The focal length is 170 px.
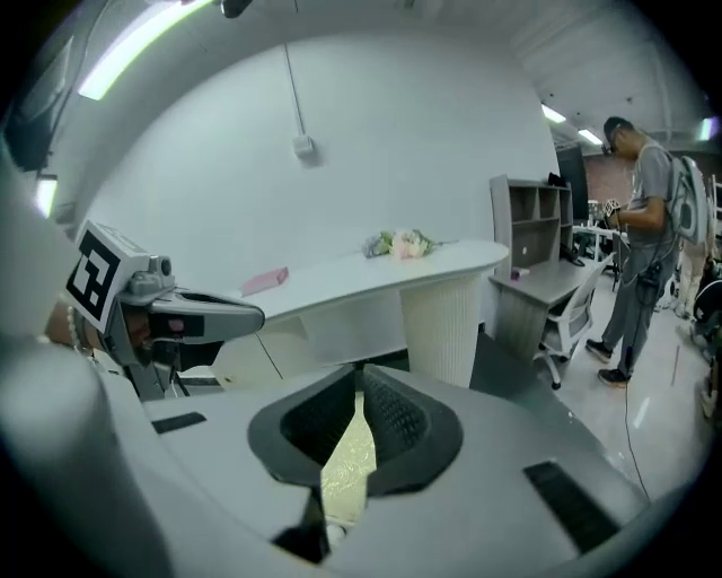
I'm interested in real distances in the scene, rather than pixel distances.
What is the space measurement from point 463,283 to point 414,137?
0.766 metres

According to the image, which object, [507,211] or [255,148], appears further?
[507,211]

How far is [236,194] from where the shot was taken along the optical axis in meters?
0.657

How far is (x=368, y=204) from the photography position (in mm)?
748

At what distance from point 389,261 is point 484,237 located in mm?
730

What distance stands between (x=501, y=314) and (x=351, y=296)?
3.783 feet

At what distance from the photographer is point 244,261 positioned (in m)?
0.764

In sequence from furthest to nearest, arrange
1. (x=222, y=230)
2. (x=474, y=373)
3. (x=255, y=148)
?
(x=474, y=373) → (x=222, y=230) → (x=255, y=148)

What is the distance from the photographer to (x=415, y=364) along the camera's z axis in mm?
593

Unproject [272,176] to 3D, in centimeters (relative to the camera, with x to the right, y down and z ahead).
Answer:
(-42.3, -51.4, 65.6)

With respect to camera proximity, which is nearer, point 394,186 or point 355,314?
point 394,186

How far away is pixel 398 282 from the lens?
34.8cm

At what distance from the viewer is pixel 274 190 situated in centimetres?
67.8

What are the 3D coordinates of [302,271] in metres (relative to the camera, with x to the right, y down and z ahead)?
(-0.253, -0.066, 0.688)

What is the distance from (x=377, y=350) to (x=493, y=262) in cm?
88.3

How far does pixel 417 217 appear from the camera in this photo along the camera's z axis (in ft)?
2.579

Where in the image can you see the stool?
(345, 469)

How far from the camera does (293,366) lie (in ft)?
1.797
